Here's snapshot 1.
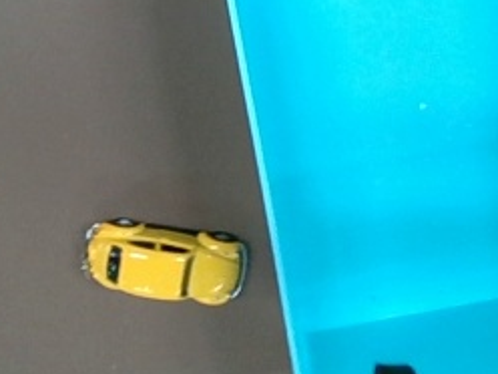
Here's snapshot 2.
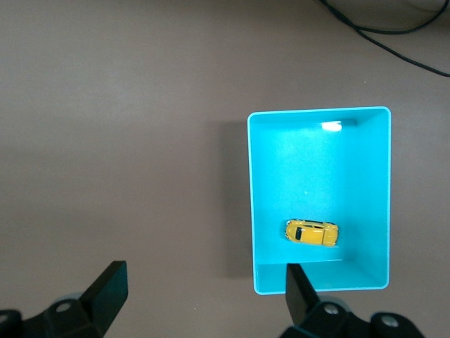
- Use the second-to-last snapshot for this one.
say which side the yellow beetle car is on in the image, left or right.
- Left
